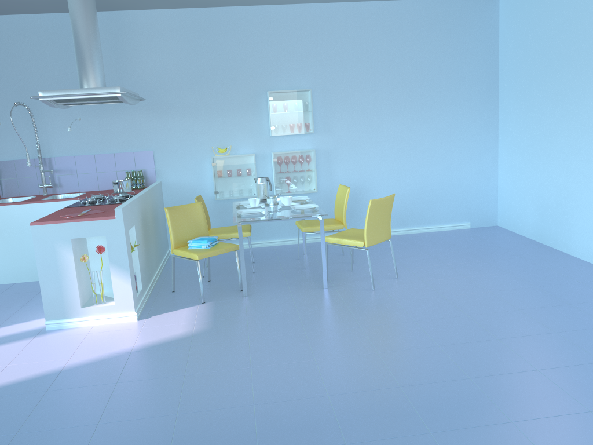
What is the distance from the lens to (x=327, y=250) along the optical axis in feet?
13.7

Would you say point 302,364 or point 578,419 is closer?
point 578,419

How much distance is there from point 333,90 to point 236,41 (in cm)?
111

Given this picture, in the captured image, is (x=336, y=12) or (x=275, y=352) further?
(x=336, y=12)

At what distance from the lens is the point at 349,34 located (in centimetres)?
537

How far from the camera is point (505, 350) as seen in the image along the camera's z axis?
9.13 ft

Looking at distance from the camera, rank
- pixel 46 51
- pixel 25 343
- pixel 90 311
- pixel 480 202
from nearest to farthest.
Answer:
pixel 25 343, pixel 90 311, pixel 46 51, pixel 480 202

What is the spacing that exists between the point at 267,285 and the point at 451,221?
2655 mm

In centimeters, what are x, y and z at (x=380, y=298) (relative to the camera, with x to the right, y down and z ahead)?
(61, 55, 374)

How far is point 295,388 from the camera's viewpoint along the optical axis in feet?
8.29

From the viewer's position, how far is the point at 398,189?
5722 millimetres

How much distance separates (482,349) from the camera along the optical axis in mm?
2815

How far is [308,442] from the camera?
82.2 inches

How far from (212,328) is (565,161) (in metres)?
3.37

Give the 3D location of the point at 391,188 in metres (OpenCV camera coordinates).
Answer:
(1.06, -0.38, 5.71)

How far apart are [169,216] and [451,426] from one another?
8.89ft

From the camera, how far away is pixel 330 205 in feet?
18.6

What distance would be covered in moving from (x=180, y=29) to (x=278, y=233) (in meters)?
2.32

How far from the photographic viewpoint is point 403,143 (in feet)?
18.5

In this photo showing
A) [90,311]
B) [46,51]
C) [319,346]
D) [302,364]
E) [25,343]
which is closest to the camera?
[302,364]

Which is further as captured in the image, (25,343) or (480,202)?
(480,202)

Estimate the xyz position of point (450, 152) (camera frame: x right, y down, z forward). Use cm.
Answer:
(171, -78, 572)

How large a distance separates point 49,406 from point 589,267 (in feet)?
13.0
